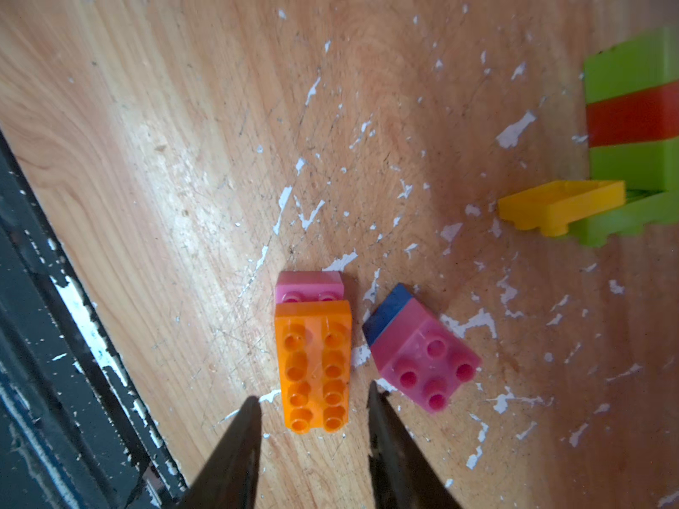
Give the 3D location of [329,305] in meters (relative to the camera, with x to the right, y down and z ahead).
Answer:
(-0.005, 0.020, 0.120)

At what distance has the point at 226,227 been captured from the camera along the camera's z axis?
13.7 centimetres

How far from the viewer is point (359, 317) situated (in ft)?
0.51

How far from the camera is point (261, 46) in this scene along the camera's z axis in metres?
0.12

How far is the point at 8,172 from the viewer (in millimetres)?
121

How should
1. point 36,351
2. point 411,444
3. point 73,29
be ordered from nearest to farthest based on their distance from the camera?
point 411,444 → point 73,29 → point 36,351

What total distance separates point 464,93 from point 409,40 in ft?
0.11

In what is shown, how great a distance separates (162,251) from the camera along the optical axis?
0.447 feet

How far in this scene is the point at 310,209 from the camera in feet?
0.46

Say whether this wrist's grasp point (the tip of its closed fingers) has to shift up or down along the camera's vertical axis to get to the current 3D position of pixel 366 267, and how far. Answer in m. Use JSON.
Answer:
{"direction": "up", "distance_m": 0.043}

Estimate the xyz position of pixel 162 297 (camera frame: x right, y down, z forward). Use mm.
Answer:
(-92, 21, 141)

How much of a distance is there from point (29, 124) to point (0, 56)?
27 mm

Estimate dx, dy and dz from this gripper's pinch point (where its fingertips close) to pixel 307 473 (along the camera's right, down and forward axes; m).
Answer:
(-0.012, 0.075, 0.079)

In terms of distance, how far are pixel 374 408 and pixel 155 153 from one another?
0.14 meters

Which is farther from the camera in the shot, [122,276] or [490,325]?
[490,325]

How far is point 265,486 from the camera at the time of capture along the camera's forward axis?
6.83 inches

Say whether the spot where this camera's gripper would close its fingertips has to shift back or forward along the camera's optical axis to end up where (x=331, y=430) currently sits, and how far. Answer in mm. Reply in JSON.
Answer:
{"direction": "forward", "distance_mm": 33}

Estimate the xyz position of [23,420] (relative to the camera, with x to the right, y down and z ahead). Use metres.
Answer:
(-0.176, 0.086, 0.146)

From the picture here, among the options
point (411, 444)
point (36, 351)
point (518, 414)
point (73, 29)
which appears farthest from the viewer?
point (518, 414)

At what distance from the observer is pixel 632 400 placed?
190 millimetres

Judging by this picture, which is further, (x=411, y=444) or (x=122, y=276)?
(x=122, y=276)

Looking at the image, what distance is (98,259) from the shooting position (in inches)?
5.24

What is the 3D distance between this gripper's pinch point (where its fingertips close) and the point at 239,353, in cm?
7.4

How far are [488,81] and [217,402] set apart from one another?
0.21 metres

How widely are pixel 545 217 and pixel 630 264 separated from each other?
0.09 metres

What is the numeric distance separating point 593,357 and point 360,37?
8.15 inches
